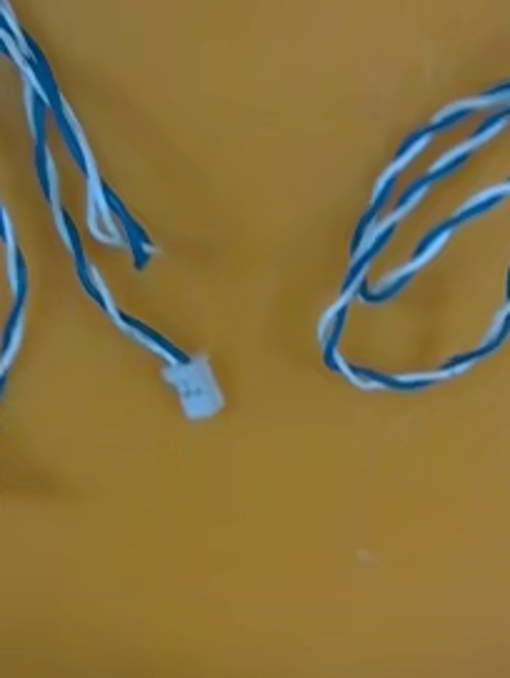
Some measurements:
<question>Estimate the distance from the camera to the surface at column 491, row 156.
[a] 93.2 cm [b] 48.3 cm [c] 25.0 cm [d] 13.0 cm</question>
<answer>d</answer>
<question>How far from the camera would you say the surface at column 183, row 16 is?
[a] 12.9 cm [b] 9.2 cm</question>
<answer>a</answer>
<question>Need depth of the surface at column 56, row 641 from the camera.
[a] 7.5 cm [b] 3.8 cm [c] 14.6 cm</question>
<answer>c</answer>
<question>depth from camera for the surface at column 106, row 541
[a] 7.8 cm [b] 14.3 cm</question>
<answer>b</answer>
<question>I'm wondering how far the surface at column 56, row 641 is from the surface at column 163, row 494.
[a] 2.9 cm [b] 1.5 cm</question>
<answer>a</answer>
